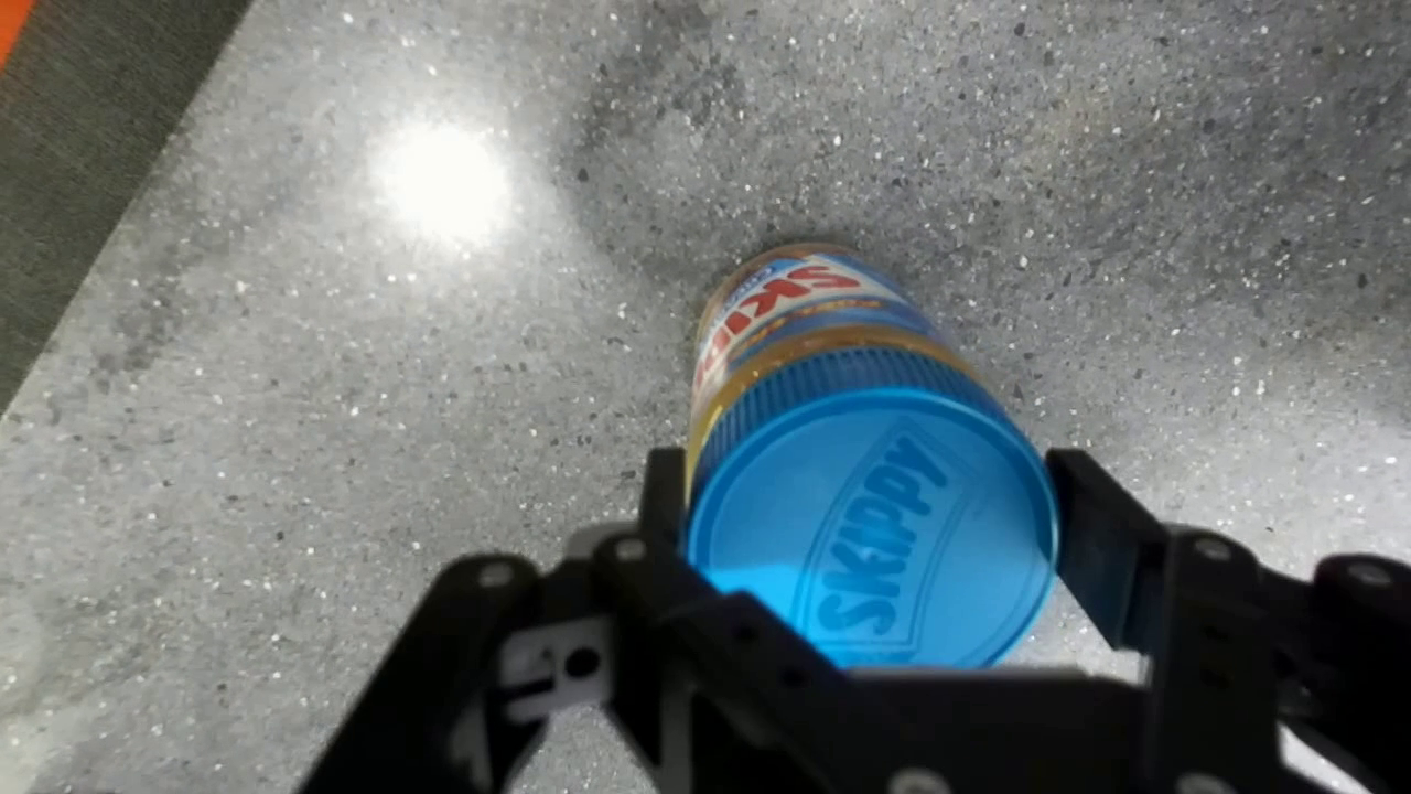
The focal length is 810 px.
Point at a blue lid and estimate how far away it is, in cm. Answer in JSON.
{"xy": [874, 511], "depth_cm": 15.1}
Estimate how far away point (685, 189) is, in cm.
25.3
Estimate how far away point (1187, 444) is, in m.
0.287
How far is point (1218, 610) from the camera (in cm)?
9.8
